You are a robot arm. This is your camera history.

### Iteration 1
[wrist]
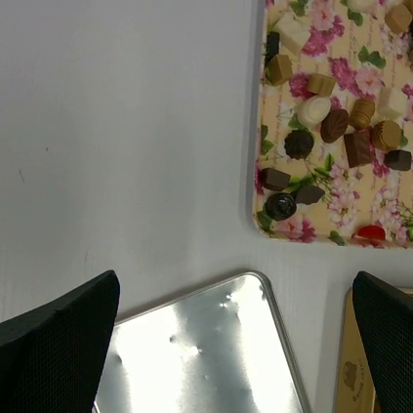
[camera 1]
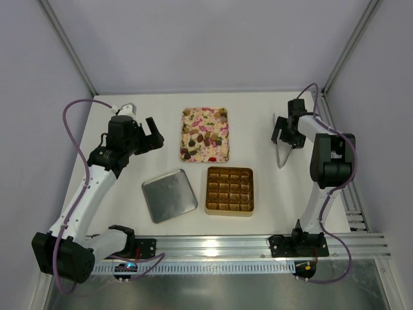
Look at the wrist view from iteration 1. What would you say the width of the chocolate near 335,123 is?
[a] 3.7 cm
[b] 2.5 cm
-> b

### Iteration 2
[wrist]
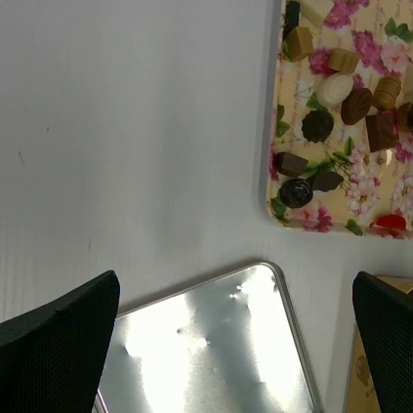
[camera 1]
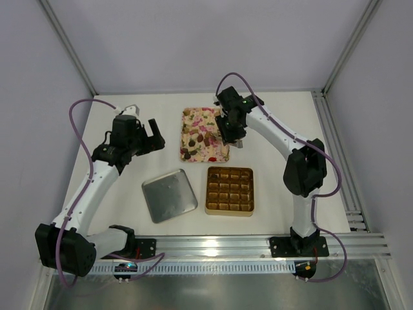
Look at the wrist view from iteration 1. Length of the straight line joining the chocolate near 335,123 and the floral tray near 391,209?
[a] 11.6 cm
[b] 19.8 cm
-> a
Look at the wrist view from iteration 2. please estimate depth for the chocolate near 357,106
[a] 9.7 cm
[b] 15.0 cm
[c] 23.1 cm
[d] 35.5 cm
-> d
